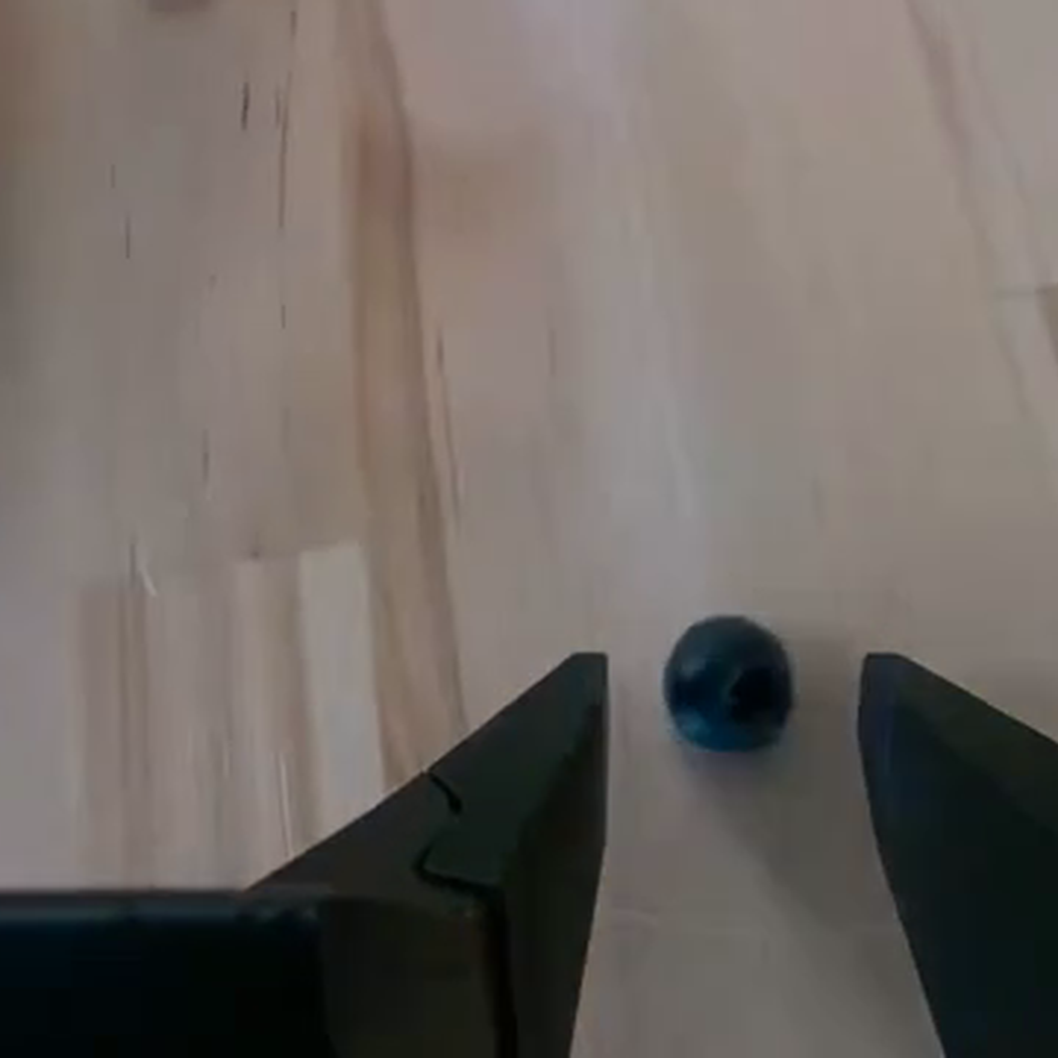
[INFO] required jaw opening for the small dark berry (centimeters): 1.5
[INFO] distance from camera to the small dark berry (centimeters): 10.6
